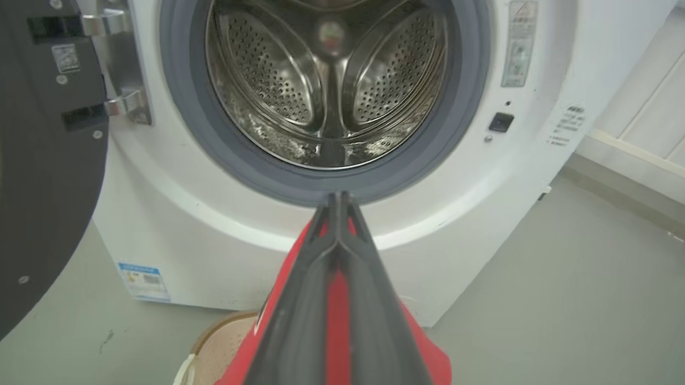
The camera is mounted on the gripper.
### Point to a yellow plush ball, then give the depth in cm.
I don't see any yellow plush ball in this image.

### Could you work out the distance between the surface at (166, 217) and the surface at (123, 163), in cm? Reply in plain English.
The distance is about 9.2 cm.

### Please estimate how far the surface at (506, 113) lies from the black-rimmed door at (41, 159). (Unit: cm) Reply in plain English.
I'd say 45.6 cm.

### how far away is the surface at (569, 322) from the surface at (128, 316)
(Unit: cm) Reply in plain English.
~101.5 cm

